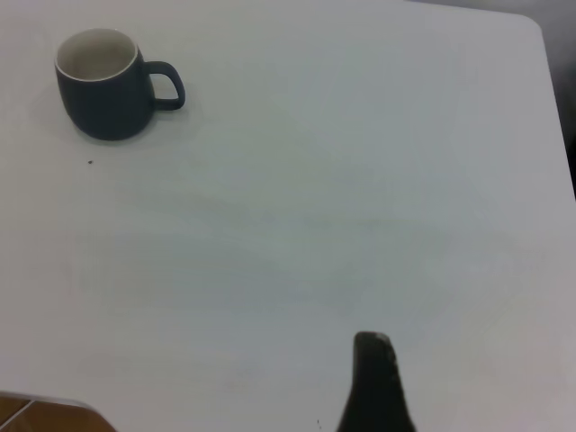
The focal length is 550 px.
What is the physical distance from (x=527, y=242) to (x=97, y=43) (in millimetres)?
476

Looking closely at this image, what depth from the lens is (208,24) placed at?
0.712 meters

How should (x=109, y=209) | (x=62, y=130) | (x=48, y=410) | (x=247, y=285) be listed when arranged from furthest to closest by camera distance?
(x=62, y=130) > (x=109, y=209) > (x=247, y=285) > (x=48, y=410)

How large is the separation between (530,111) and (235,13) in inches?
15.31

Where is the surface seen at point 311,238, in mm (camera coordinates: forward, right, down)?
(551, 29, 18)

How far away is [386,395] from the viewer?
9.7 cm

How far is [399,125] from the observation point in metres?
0.633

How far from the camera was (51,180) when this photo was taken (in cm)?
57.8

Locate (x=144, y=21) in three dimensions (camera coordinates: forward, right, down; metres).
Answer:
(0.712, -0.179, -0.258)

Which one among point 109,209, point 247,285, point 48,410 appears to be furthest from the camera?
point 109,209

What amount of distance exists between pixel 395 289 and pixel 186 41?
16.07 inches

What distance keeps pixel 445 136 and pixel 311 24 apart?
0.236 m

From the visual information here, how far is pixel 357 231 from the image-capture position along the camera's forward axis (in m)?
0.557

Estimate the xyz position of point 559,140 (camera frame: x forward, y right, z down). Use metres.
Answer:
(0.628, 0.314, -0.091)

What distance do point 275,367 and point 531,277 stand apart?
264mm

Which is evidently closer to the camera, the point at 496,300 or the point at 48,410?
the point at 48,410

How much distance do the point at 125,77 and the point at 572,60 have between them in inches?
25.24

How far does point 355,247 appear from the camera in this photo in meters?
0.547

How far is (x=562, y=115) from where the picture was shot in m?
0.875

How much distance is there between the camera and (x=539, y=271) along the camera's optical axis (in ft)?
1.770

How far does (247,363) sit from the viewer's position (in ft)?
1.585

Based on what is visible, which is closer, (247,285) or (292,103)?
(247,285)

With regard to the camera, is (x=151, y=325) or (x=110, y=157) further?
(x=110, y=157)
